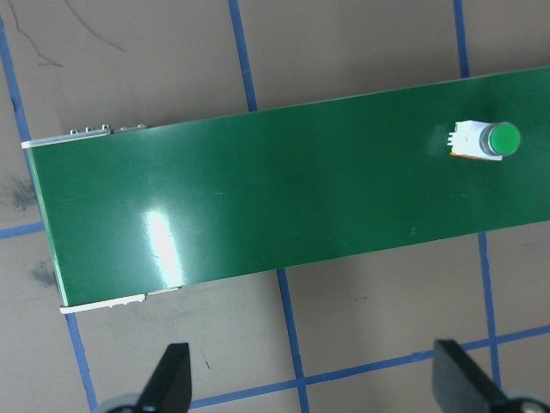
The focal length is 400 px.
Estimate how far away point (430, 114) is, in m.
0.378
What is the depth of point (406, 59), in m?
0.441
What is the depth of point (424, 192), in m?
0.387
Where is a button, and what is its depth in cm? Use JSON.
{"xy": [480, 140], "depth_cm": 35.3}
